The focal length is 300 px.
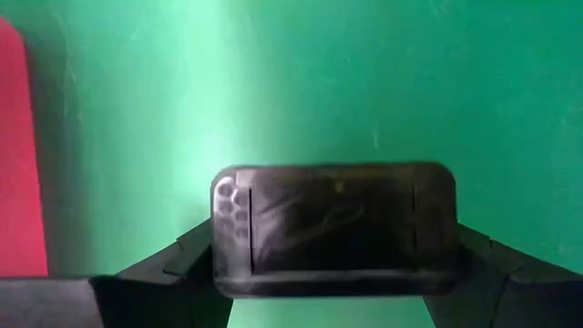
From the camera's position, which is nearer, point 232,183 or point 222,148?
point 232,183

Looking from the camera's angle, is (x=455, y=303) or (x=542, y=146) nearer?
(x=455, y=303)

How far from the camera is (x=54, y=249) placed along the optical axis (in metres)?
0.147

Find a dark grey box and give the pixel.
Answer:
[334, 229]

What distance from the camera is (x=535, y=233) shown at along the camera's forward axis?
15.4 centimetres

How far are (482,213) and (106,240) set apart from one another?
0.639 ft

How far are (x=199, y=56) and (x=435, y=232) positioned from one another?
0.471 feet

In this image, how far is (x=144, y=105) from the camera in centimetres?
15.4

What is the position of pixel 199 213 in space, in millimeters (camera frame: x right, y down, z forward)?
(-48, 24, 150)

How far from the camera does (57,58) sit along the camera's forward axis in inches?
6.08

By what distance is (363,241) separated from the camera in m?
0.065

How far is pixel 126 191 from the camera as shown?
150 mm

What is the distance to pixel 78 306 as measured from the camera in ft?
0.118

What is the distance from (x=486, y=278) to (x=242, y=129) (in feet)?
0.401

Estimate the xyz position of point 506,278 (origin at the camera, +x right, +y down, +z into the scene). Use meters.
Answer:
(0.042, 0.022, 0.057)

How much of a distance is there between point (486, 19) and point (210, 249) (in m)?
0.188

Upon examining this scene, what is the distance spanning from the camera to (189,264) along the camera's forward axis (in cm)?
6.2
